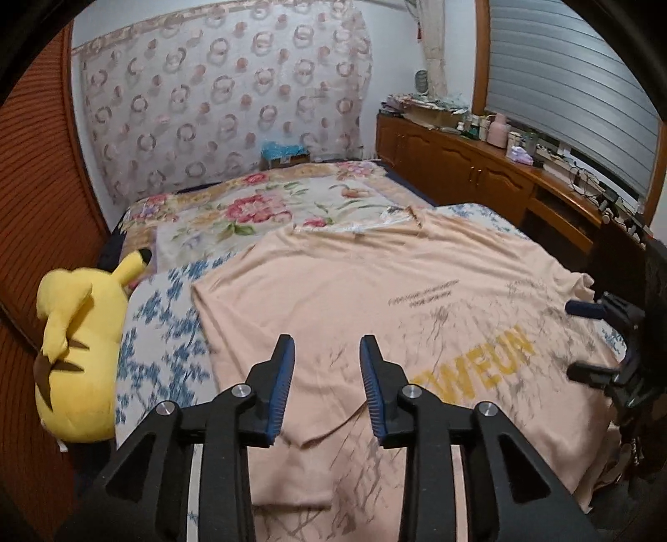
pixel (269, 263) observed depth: 31.5 centimeters
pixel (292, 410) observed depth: 18.4 centimeters
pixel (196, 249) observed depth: 78.1 centimeters
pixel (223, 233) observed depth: 85.4 centimeters
